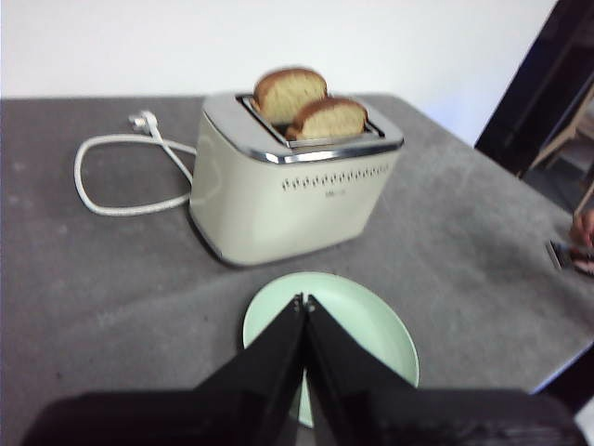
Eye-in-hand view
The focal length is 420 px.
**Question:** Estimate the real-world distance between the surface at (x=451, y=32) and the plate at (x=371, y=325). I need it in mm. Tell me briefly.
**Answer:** ~1031 millimetres

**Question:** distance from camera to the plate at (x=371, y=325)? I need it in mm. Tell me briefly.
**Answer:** Approximately 513 millimetres.

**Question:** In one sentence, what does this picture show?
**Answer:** It shows a cream toaster holding two slices of bread on a dark counter, with a pale green plate in front of it and a dark gripper reaching in from the bottom.

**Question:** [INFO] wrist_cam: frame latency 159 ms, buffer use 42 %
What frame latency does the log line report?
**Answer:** The log line reports a frame latency of 159 ms.

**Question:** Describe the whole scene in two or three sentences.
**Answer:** A cream toaster with a silver top sits on a dark grey surface, with two slices of bread sticking out of it and its white cord lying beside it, unplugged. A pale green round plate lies in front of the toaster. The dark shape of a gripper shows at the bottom of the view, and there is a white wall behind.

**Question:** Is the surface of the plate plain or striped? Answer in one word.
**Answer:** Plain

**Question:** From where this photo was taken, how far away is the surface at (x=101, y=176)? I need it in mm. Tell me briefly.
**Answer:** About 608 millimetres.

